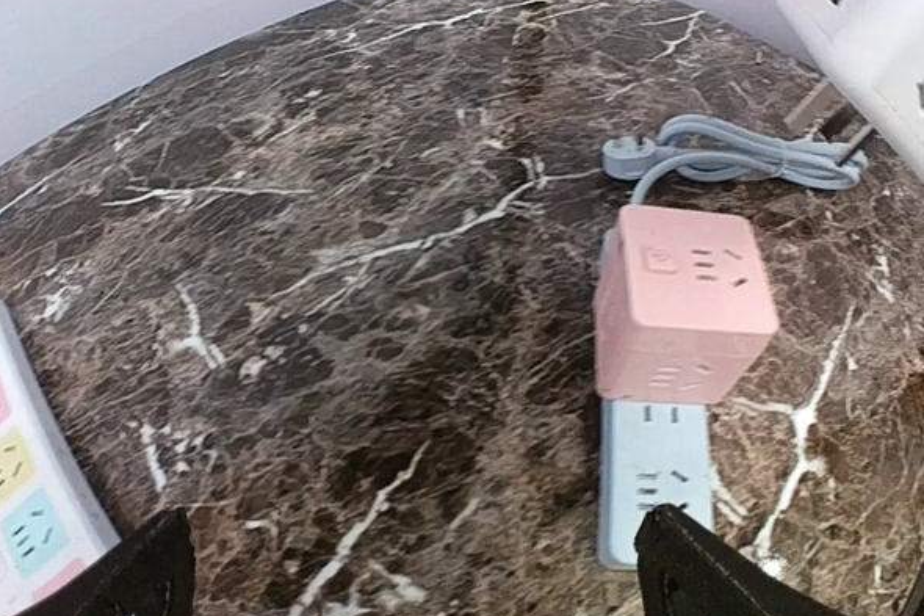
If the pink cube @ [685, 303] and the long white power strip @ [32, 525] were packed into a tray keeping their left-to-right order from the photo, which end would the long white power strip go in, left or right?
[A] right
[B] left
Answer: [B] left
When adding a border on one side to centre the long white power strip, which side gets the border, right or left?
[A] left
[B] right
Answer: [A] left
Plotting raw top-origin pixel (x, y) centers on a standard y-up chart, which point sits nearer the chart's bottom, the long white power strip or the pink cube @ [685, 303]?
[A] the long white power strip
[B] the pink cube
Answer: [B] the pink cube
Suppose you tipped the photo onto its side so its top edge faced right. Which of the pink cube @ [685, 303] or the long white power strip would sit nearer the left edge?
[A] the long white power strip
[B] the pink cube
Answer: [A] the long white power strip
